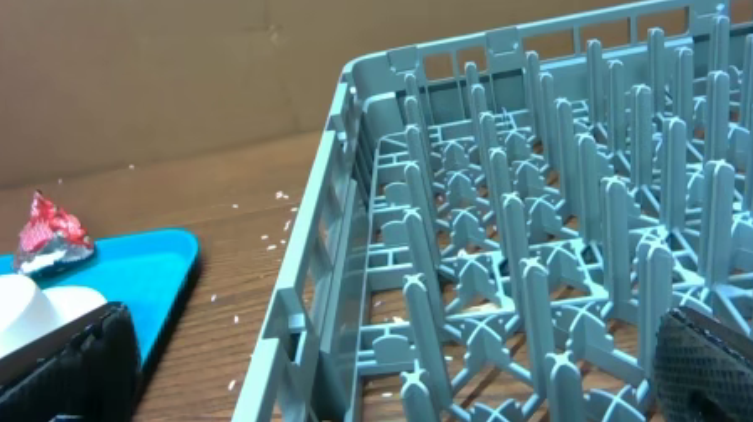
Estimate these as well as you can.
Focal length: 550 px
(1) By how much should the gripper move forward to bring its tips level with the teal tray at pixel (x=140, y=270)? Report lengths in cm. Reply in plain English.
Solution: In the gripper's forward direction, the gap from the tips to the teal tray at pixel (x=140, y=270) measures 29.0 cm.
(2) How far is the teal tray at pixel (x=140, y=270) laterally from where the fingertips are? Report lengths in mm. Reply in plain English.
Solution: Lining my fingers up with the teal tray at pixel (x=140, y=270) takes a sideways move of 214 mm to the left.
